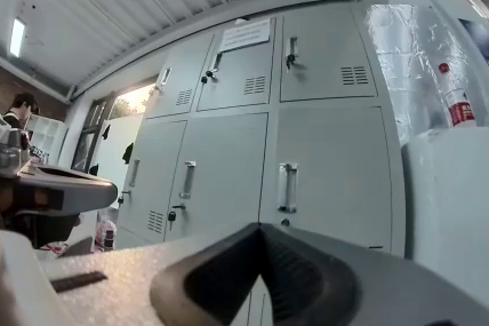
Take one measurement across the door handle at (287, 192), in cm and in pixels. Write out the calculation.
True size ≈ 11.2 cm
Endpoints: (287, 163), (287, 212)
Apparent size = 212 − 163 = 49 px
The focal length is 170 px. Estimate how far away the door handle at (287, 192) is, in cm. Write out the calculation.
Distance from the camera = focal length × true size ÷ apparent size = 170 × 11.2 ÷ 49 = 38.9 cm
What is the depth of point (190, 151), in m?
0.509
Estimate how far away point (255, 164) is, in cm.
42.9
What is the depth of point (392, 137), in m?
0.344
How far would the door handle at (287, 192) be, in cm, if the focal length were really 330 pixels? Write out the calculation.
Distance from the camera = focal length × true size ÷ apparent size = 330 × 11.2 ÷ 49 = 75.4 cm
